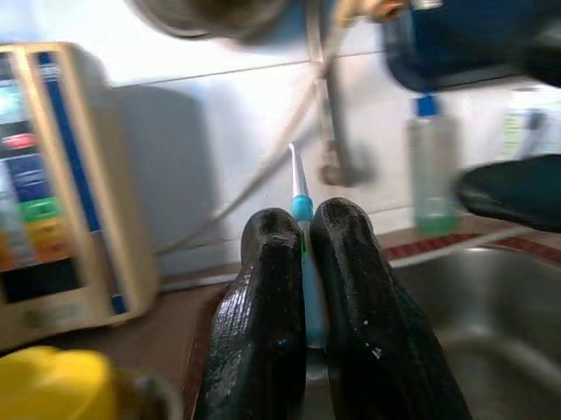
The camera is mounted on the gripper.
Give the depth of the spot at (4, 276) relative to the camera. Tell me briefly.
32.9 centimetres, roughly.
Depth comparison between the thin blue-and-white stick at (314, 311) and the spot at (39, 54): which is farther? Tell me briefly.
the spot at (39, 54)
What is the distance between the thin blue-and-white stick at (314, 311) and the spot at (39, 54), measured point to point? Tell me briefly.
Around 35.7 centimetres.
